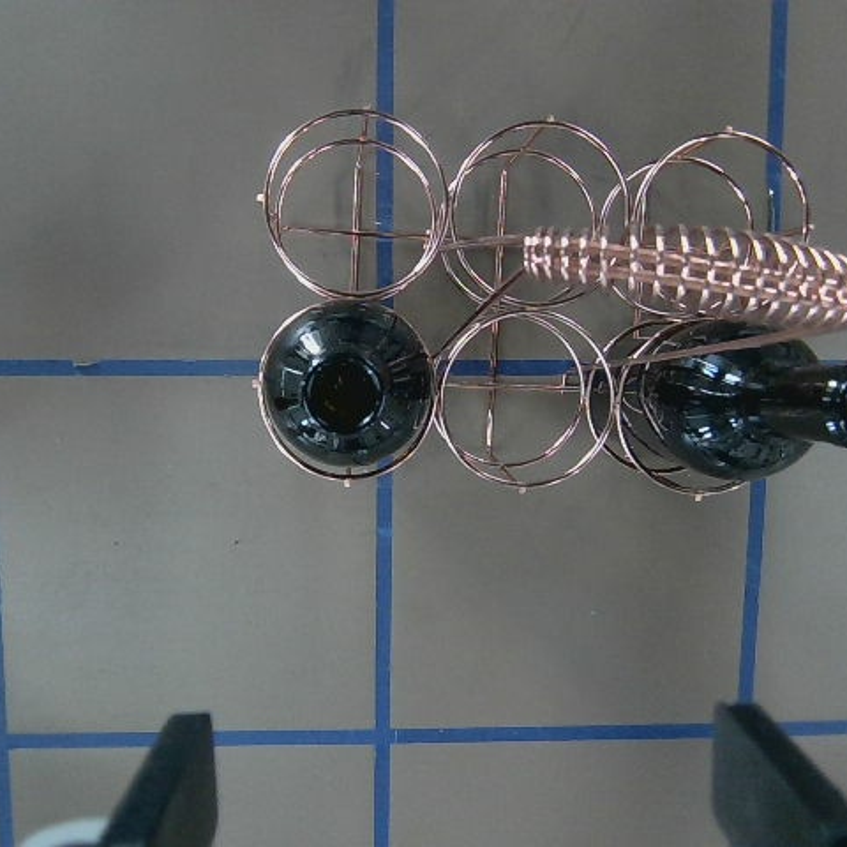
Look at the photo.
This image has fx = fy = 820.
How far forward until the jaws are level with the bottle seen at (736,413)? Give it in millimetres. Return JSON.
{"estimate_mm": 176}
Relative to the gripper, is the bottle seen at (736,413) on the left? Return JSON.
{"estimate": false}
